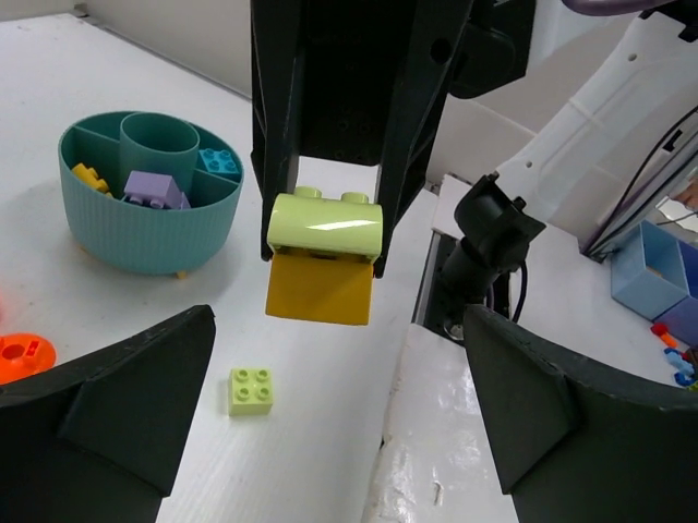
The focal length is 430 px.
The distance from the camera to the surface at (x=578, y=29) exceeds that to the surface at (x=157, y=415) by 17.5cm.
The estimated depth of the surface at (x=491, y=156) from the camera is 74.3cm.
The distance separating the surface at (x=578, y=29) and the surface at (x=344, y=93) is roughly 20.4cm.
distance from the surface at (x=146, y=305) to the surface at (x=491, y=156) is roughly 60.7cm
When the surface at (x=146, y=305) and the surface at (x=621, y=278) are compared by distance to the camera, the closer is the surface at (x=146, y=305).
